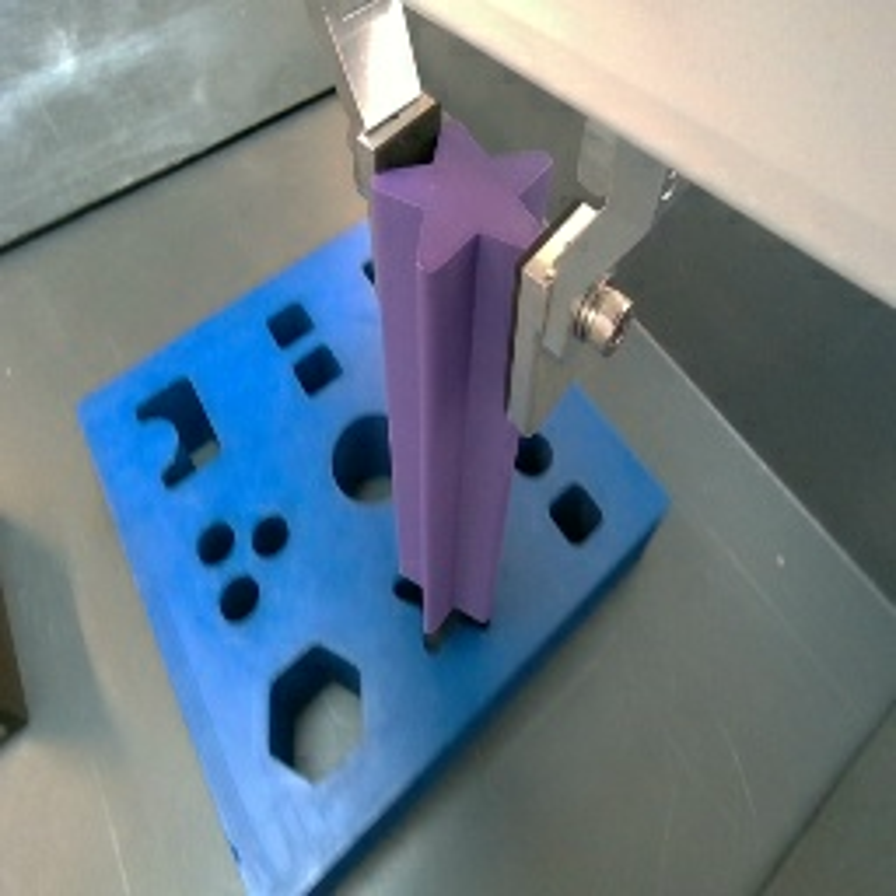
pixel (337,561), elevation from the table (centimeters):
5
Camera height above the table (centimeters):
29
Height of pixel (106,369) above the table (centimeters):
0
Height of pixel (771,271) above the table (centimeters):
8
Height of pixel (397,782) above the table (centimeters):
5
